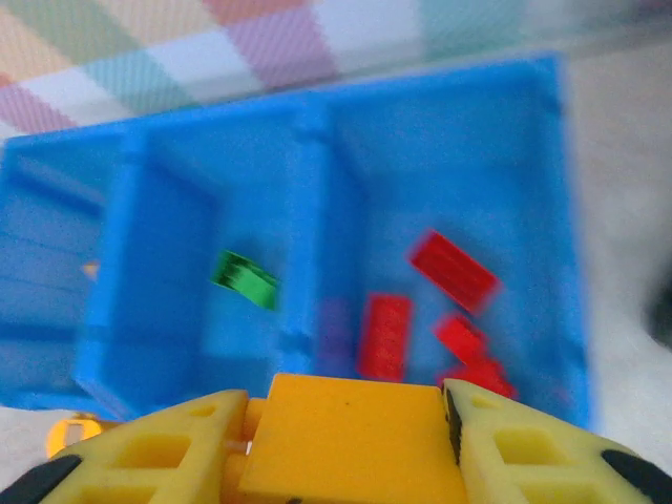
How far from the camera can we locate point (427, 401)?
8.1 centimetres

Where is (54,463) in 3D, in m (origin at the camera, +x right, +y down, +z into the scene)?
(-0.041, 0.031, 0.061)

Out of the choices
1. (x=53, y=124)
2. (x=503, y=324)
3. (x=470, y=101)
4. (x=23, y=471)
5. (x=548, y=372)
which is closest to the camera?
(x=548, y=372)

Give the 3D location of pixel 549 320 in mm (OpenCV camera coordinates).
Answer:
(120, 37, 226)

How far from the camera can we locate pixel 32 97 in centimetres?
47.8

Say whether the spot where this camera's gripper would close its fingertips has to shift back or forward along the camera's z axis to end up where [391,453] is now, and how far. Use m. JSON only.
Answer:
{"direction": "back", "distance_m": 0.023}

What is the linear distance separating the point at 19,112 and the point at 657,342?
0.693 meters

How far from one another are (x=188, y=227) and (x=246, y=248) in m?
0.056

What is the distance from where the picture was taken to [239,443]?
0.066 metres

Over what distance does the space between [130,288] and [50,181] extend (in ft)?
0.628

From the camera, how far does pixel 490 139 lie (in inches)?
11.70

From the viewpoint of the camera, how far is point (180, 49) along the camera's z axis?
0.404m

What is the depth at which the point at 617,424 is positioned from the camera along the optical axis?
0.897ft

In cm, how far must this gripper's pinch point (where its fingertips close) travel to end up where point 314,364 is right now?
15.2

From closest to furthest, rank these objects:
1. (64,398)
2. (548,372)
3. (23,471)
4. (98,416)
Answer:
1. (548,372)
2. (64,398)
3. (98,416)
4. (23,471)

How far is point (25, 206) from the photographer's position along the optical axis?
385mm

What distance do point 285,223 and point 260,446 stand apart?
0.325 metres

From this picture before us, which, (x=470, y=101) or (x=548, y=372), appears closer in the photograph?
(x=548, y=372)

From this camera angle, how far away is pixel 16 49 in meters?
0.408

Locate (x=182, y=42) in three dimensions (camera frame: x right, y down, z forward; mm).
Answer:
(-144, -203, 395)

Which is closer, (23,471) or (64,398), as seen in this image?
(64,398)

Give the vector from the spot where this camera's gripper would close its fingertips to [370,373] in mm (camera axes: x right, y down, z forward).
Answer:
(28, 55, 217)

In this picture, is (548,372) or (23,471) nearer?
(548,372)

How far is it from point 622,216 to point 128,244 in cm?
37.8

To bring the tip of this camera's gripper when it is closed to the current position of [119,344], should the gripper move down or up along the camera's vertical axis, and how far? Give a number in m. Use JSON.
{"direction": "down", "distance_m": 0.031}

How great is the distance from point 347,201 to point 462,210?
3.97 inches

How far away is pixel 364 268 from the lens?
1.150ft
